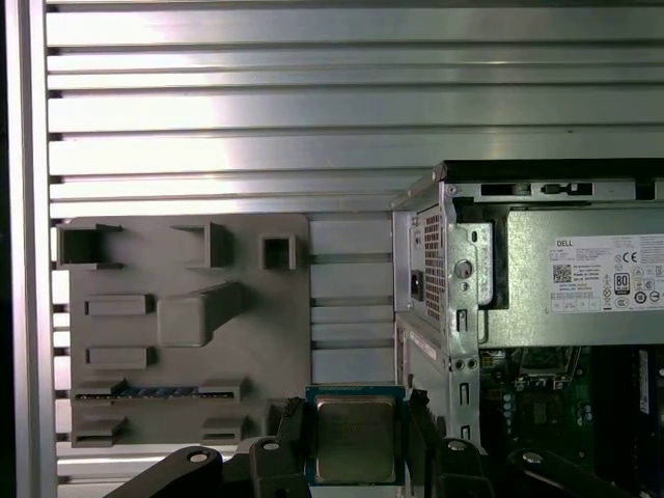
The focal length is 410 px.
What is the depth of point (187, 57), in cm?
38.1
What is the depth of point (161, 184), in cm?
38.1
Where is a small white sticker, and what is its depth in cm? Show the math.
Position in the image: (612, 272)
Opposite edges: (606, 236), (608, 311)
Apparent size = √((608 - 606)² + (311 - 236)²) = 75 px
Actual size ≈ 4.2 cm
Depth = focal length · actual size / apparent size = 410 · 4.2 / 75 = 23.0 cm
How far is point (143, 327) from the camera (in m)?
0.373
